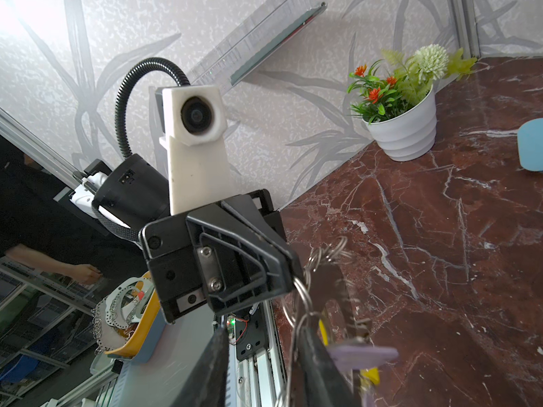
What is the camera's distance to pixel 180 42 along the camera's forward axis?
0.539 meters

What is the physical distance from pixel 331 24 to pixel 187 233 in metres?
0.637

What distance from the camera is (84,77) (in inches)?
21.02

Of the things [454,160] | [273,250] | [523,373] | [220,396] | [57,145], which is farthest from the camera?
[57,145]

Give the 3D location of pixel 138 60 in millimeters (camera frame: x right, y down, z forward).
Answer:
(-316, -317, 538)

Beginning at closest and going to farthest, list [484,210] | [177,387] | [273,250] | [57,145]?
[273,250]
[484,210]
[177,387]
[57,145]

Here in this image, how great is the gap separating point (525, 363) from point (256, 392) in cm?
34.4

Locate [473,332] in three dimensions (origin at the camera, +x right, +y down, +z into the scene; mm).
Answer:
(238, 143, 286)

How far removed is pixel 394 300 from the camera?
358 millimetres

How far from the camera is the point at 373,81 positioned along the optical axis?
1.555 feet

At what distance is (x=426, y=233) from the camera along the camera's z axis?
1.301ft

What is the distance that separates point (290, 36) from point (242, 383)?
0.627 metres

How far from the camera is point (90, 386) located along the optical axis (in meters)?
0.648

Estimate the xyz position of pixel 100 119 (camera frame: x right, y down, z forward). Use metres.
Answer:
(-0.441, -0.202, 0.579)

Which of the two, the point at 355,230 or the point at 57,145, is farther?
the point at 57,145

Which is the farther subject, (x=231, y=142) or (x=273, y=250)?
(x=231, y=142)

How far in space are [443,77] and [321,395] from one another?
23.59 inches

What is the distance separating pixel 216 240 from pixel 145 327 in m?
0.620

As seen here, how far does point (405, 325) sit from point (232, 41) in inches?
24.28

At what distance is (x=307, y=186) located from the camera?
775 millimetres

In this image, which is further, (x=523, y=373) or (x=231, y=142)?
(x=231, y=142)

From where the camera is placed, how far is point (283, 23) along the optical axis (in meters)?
0.482

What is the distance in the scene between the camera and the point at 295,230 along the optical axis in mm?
597
